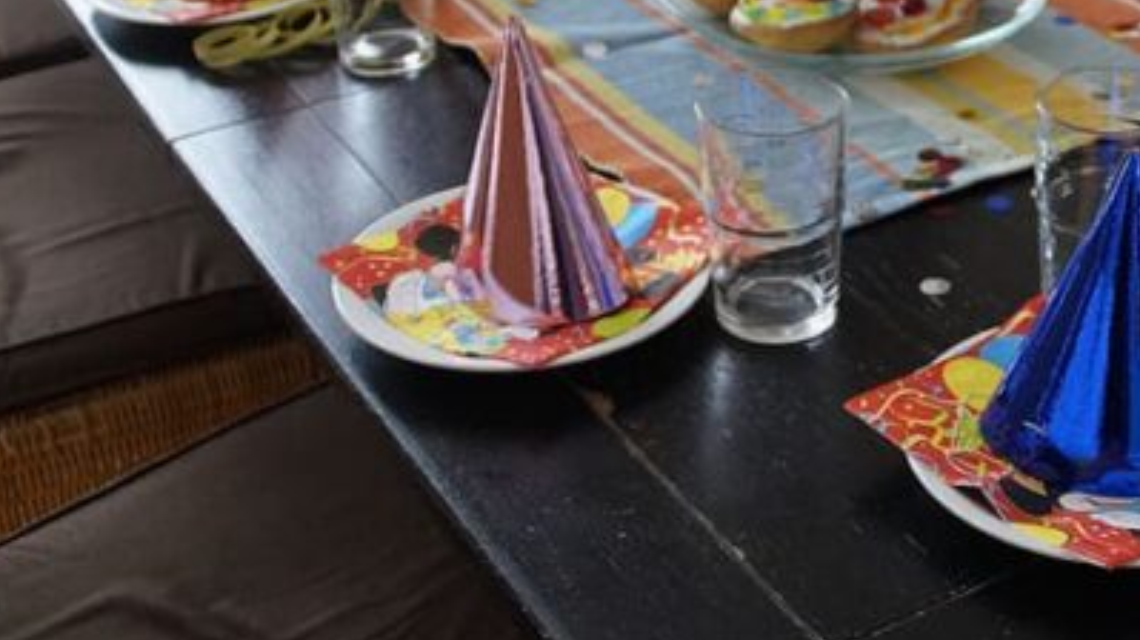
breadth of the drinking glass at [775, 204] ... 0.07 m
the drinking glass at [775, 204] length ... 0.13 m
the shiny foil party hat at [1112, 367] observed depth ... 1.50 m
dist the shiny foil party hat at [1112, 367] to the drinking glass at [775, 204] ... 0.21 m
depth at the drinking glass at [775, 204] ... 1.63 m
